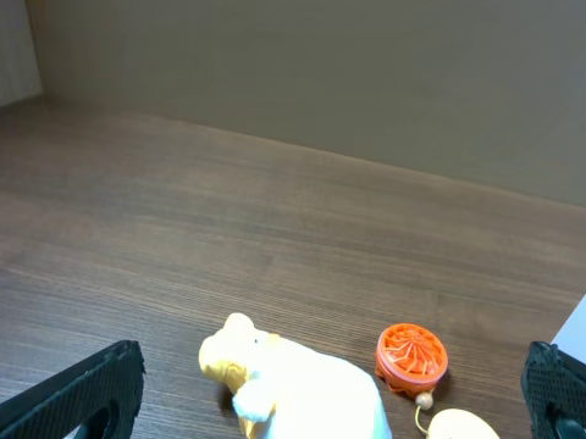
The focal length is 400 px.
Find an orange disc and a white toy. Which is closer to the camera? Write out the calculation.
Orange disc: pixel (412, 357), depth ≈ 28.4 cm
White toy: pixel (305, 395), depth ≈ 19.6 cm
Compare the depths: 19.6 < 28.4
Answer: white toy
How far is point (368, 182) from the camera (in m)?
0.561
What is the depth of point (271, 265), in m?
0.381
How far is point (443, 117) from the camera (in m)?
0.576
